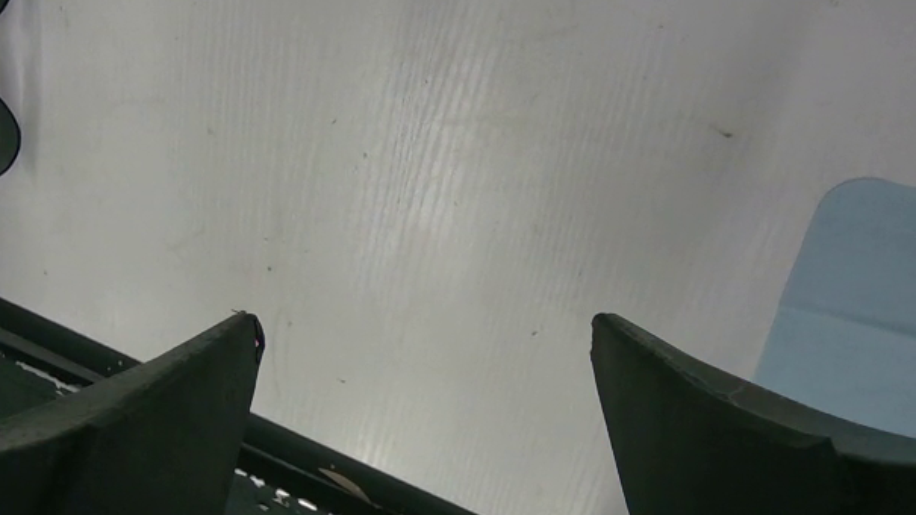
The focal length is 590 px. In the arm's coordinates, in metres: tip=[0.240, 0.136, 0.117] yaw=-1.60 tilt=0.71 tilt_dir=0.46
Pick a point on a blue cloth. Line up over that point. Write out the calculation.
Blue cloth: pixel (848, 287)
Spot straight below the gripper: (522, 232)
Error right in the image ≈ 0.119 m
Error up in the image ≈ -0.010 m
Image right, in the arm's axes = (cos(yaw), sin(yaw)) = (cos(-1.60), sin(-1.60)) = (-0.029, -1.000)
Image up, in the arm's axes = (-sin(yaw), cos(yaw)) = (1.000, -0.029)
Move = error right * image right + error up * image up = 0.119 * (-0.029, -1.000) + (-0.010) * (1.000, -0.029) = (-0.013, -0.119) m
Goal = tip + move = (0.240, 0.136) + (-0.013, -0.119) = (0.227, 0.017) m
Length of the move = sqrt((-0.013)^2 + (-0.119)^2) = 0.120 m
Lined up before the move (within 0.02 m)? 0.120 >= 0.02, so no
